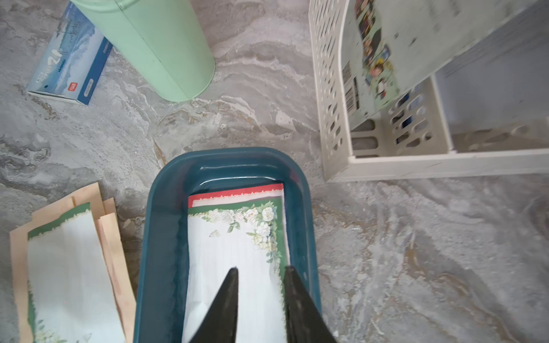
(1) How far do I shift left or right to line up with the red-edged sheet near 237,193?
Solution: Left: 3.5 centimetres.
(2) Robot, how far forward along the gripper's axis is the red-edged sheet near 237,193 from your fingertips?
Solution: About 14.5 centimetres.
(3) Determine the lateral and vertical displacement of the end effector required to align it with the organiser near 332,119 in the tool frame.
Solution: Right: 7.5 centimetres; up: 4.0 centimetres.
(4) The organiser near 332,119: how far in front of the fingers, along the direction the hand points?
Solution: About 15.1 centimetres.
